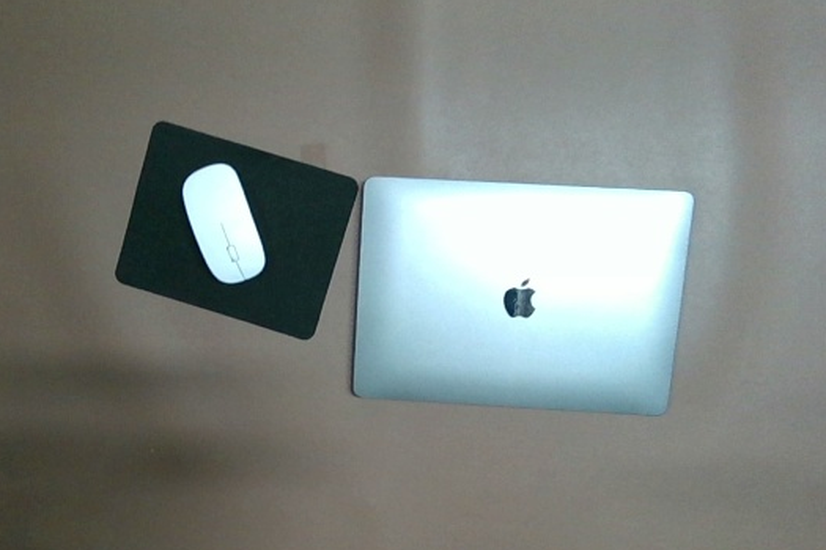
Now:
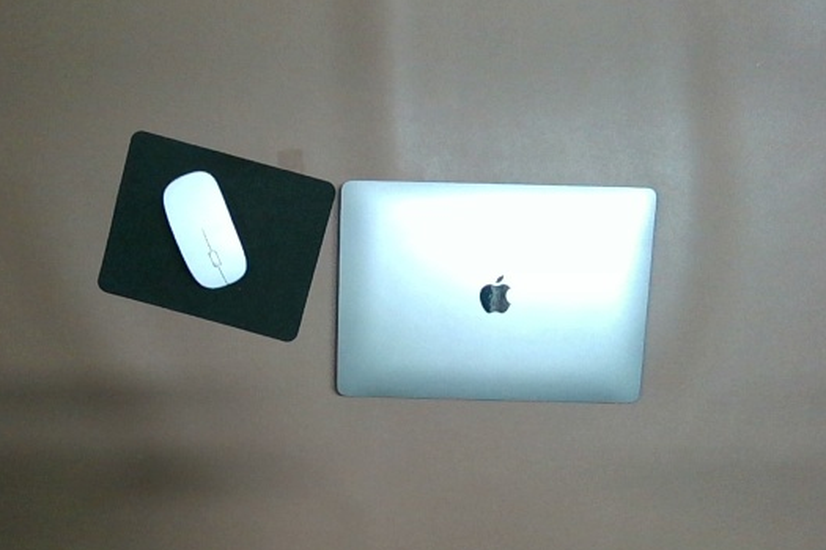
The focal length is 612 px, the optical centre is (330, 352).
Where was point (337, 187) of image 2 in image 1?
[360, 183]
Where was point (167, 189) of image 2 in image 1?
[187, 181]
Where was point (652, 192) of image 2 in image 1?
[689, 196]
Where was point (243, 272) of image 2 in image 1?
[261, 268]
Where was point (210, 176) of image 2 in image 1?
[230, 169]
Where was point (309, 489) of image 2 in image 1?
[321, 490]
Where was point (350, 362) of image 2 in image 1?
[367, 362]
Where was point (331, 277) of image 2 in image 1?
[351, 275]
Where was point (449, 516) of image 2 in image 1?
[463, 523]
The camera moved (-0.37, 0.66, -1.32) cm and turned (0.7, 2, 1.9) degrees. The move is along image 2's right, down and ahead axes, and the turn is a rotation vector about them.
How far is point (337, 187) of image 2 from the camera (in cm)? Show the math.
Match in image 1: (360, 183)
Lens distortion: small
With the camera's turn undone = (360, 183) rotated by (-0.7, -2, -1.9) degrees = (333, 191)
Disparity in x = 333 - 337 = -4 px, too small to triangulate
Depth by eye ≈ 59.5 cm
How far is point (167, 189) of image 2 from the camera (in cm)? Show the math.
Match in image 1: (187, 181)
Lens distortion: small
With the camera's turn undone = (187, 181) rotated by (-0.7, -2, -1.9) degrees = (159, 193)
Disparity in x = 159 - 167 = -8 px, too small to triangulate
Depth by eye ≈ 58.6 cm
